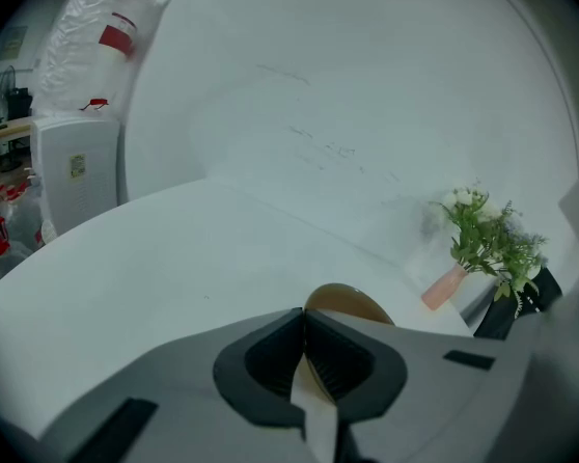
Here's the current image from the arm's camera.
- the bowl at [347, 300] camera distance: 148 mm.
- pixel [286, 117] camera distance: 300 mm.
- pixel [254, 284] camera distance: 188 mm.
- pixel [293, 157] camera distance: 338 mm.
